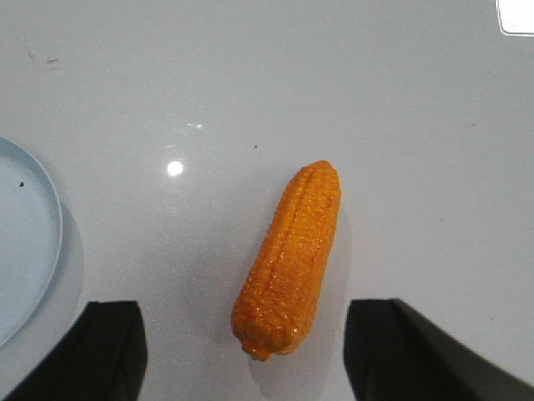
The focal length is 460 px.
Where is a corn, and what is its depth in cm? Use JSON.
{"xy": [274, 309], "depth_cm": 25.6}
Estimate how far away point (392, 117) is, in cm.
35.6
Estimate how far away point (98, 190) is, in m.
0.348
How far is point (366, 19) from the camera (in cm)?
39.9
